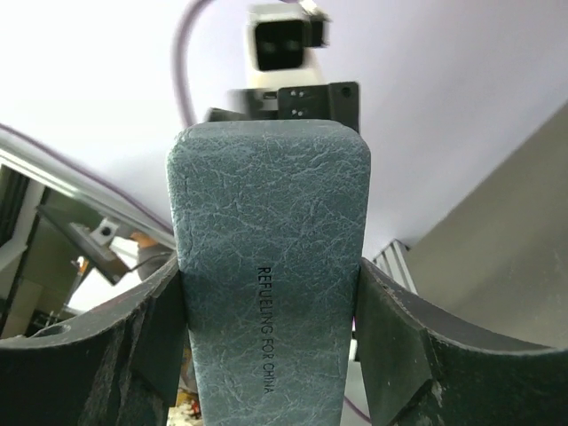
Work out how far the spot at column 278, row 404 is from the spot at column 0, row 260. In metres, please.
about 4.352m

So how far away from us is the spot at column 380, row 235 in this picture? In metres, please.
about 0.837m

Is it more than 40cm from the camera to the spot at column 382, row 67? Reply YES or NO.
YES

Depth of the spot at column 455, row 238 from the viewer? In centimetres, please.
about 66.0cm

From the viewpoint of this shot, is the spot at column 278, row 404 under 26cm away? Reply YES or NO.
YES

